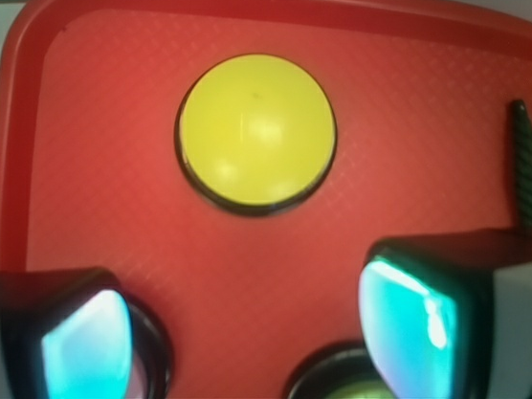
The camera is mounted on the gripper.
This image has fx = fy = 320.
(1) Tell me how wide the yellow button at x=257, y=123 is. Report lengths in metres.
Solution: 0.072 metres
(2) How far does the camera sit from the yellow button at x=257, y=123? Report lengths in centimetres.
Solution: 14.0 centimetres
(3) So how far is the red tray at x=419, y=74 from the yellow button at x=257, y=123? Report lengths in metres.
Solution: 0.108 metres
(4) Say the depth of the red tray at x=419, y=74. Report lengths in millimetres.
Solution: 178 millimetres
